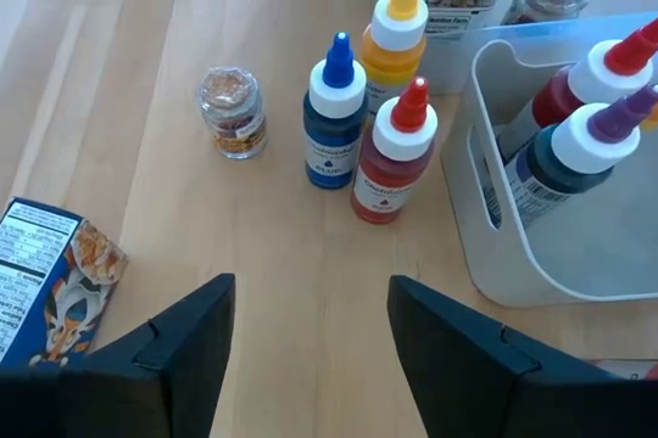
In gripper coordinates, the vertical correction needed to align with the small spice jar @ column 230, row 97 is 0.045 meters up.
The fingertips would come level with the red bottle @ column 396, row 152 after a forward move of 0.086 meters.
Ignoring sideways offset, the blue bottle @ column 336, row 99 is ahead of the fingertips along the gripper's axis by 0.099 meters.
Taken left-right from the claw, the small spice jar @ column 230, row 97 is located 0.037 meters to the left.
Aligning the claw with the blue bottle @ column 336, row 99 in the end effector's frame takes 0.019 meters to the right and 0.047 meters up.
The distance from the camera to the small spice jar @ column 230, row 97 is 0.238 meters.
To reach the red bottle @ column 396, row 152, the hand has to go right.
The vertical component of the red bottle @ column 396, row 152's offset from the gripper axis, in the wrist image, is 0.024 meters up.
